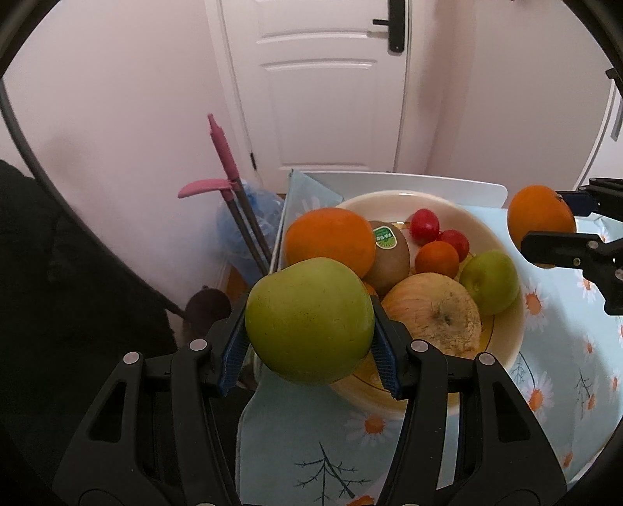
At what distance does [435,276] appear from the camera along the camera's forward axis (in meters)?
0.130

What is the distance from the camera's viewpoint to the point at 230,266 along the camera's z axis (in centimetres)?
107.4

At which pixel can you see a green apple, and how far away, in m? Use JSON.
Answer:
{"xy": [310, 319], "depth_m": 0.073}

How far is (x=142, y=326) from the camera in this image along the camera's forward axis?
0.312 metres

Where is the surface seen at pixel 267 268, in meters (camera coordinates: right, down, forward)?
(-0.113, 0.081, 0.623)

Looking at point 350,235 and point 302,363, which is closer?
point 302,363

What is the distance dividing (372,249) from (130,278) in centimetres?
35.4

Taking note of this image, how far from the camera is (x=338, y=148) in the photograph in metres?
1.136

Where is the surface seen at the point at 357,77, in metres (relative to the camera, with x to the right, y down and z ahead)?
(0.200, -0.679, 0.833)

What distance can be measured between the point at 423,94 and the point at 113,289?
4.003ft

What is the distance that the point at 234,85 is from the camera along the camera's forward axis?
88.0 cm

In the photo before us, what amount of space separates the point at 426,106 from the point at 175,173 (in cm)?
106.8

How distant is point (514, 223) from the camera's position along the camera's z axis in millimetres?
105

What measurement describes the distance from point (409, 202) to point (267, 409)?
0.705 ft

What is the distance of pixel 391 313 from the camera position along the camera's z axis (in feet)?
0.397

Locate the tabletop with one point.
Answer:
(565,350)

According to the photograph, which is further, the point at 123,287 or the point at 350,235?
the point at 123,287

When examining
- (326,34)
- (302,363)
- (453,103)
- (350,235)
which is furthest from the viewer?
(453,103)

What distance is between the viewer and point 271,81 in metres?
0.872
